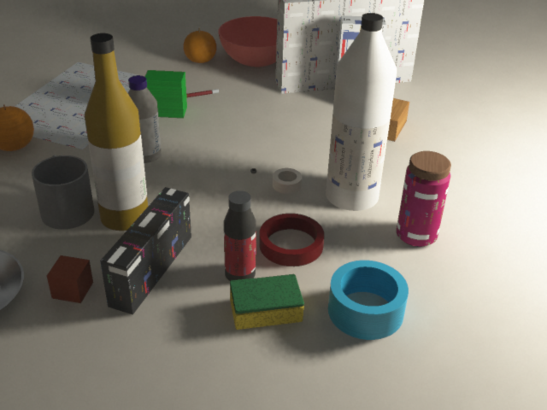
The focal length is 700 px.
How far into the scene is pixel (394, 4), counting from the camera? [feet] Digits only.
4.6
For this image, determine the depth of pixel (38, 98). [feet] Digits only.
4.6
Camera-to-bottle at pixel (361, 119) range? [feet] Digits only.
3.4
